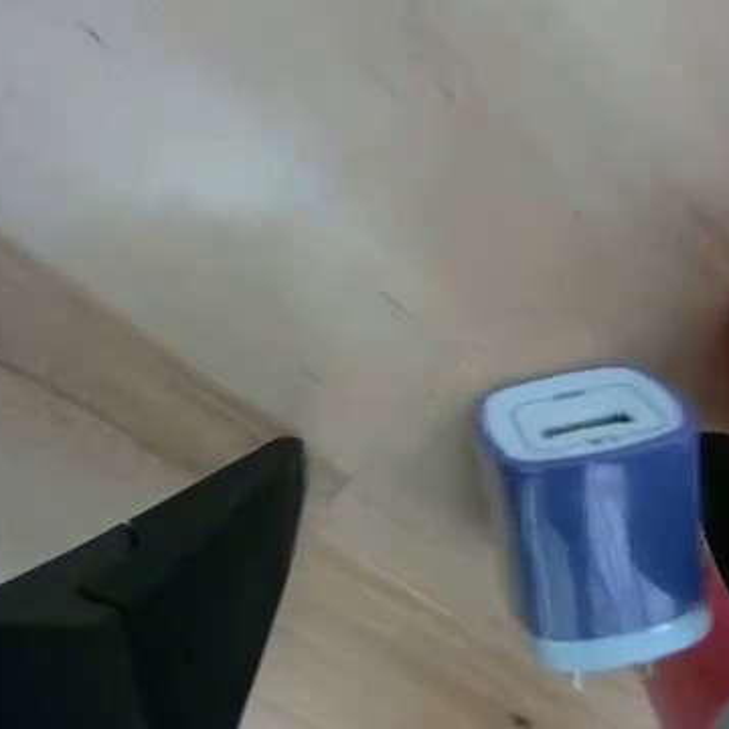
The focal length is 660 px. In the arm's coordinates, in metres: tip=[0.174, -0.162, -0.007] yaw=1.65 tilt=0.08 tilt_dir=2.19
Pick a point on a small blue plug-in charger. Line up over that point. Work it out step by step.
Small blue plug-in charger: at (588, 434)
Going straight down, the gripper lands at: (515, 472)
Gap right in the picture ≈ 0.006 m
Gap up in the picture ≈ 0.014 m
Picture right, in the arm's axes = (cos(yaw), sin(yaw)) = (cos(1.65), sin(1.65)) = (-0.079, 0.997)
Picture up, in the arm's axes = (-sin(yaw), cos(yaw)) = (-0.997, -0.079)
Move = gap right * picture right + gap up * picture up = 0.006 * (-0.079, 0.997) + 0.014 * (-0.997, -0.079) = (-0.014, 0.005) m
Target = tip + move = (0.174, -0.162) + (-0.014, 0.005) = (0.160, -0.157) m
Distance to move = sqrt((-0.014)^2 + 0.005^2) = 0.015 m
Lined up before the move (within 0.02 m)? 0.015 < 0.02, so yes
